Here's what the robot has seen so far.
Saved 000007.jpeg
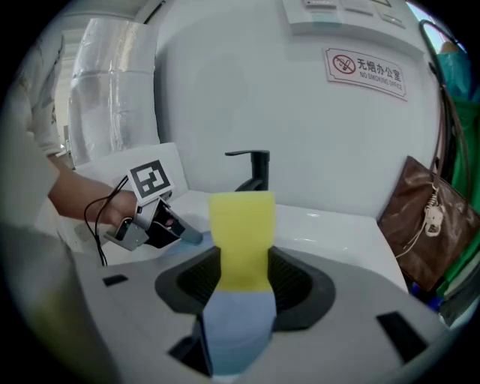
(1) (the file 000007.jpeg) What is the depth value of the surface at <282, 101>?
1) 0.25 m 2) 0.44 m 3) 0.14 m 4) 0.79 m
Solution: 1
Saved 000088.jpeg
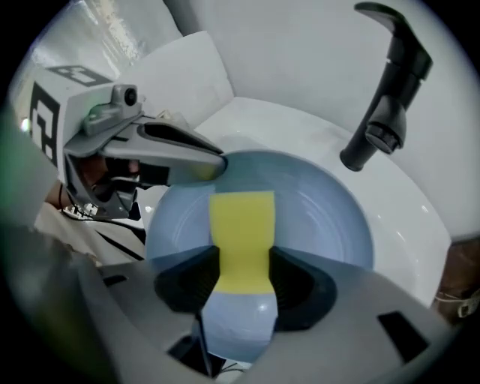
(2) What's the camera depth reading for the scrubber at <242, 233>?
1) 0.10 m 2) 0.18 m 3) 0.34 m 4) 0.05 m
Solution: 1
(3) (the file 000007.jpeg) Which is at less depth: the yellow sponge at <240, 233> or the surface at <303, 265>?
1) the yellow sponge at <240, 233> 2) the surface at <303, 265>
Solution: 2
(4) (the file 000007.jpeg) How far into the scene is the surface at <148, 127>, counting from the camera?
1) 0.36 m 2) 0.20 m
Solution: 1
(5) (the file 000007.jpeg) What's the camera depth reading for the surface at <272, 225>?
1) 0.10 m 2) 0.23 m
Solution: 1
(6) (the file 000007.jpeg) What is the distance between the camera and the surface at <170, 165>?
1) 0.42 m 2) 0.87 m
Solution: 1
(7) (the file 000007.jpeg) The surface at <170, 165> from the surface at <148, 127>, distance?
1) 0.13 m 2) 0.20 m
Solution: 2
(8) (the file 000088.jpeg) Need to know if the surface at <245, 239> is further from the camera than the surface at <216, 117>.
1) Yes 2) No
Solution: 2
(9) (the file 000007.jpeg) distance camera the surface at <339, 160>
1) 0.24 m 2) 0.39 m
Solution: 1
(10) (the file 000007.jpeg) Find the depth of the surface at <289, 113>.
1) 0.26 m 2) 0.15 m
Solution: 1
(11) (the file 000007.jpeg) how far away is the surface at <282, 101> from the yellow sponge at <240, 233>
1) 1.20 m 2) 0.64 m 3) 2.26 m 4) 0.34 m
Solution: 4
